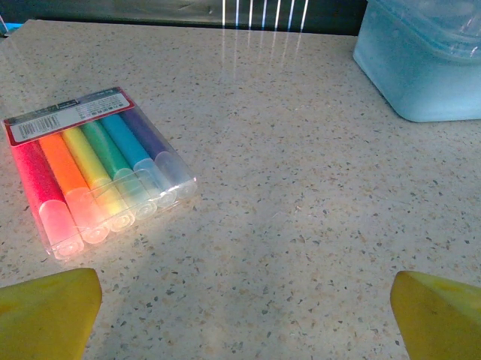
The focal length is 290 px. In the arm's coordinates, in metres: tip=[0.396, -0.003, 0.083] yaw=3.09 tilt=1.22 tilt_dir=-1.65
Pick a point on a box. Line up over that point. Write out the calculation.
Box: pixel (99, 170)
Where the gripper would land: (234, 345)
Error right in the picture ≈ -0.095 m
Error up in the picture ≈ 0.100 m
Picture right, in the arm's axes = (cos(yaw), sin(yaw)) = (cos(3.09), sin(3.09)) = (-0.999, 0.052)
Picture up, in the arm's axes = (-sin(yaw), cos(yaw)) = (-0.052, -0.999)
Move = error right · picture right + error up · picture up = -0.095 · (-0.999, 0.052) + 0.100 · (-0.052, -0.999) = (0.090, -0.105) m
New position = tip + move = (0.396, -0.003) + (0.090, -0.105) = (0.486, -0.108) m
Length of the move = √(0.090² + (-0.105)²) = 0.138 m
Lined up already (within 0.02 m)? 0.138 ≥ 0.02, so no
